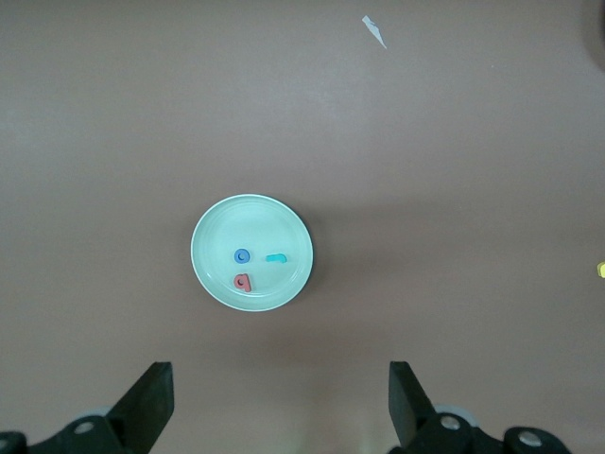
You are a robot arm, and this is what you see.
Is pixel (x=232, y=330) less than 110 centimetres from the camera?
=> yes
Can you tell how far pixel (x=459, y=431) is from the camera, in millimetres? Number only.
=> 99
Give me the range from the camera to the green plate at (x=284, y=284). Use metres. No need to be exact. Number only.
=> 0.62
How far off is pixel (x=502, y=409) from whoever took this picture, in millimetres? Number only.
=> 671
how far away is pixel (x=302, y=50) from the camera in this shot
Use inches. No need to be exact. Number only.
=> 21
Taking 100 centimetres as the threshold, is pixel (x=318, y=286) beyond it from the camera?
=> no
